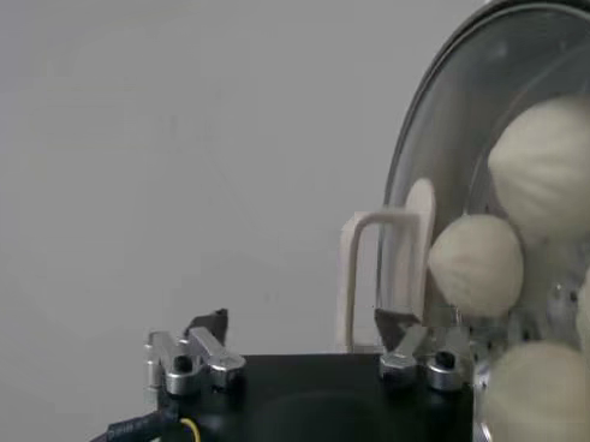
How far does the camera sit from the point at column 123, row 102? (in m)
0.52 metres

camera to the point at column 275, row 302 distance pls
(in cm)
54 centimetres

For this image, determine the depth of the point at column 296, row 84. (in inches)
21 inches

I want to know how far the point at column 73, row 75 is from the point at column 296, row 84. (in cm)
30 centimetres

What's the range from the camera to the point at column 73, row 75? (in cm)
51 centimetres

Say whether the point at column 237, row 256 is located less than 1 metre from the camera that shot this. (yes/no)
yes

